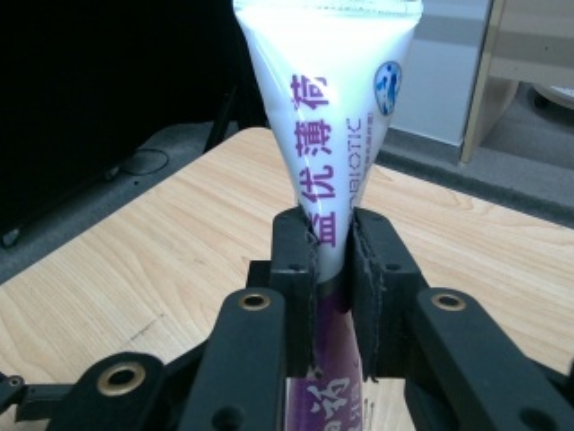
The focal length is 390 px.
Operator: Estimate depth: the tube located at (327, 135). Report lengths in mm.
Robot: Roughly 84 millimetres from the viewpoint.
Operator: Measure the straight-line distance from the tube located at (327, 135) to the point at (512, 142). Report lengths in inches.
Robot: The distance is about 63.9 inches.
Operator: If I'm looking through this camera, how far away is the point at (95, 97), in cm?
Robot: Close to 136.3 centimetres.
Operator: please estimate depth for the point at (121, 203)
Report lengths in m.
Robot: 1.481 metres.
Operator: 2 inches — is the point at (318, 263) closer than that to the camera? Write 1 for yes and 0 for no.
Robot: 0
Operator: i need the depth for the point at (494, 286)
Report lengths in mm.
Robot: 292 millimetres.
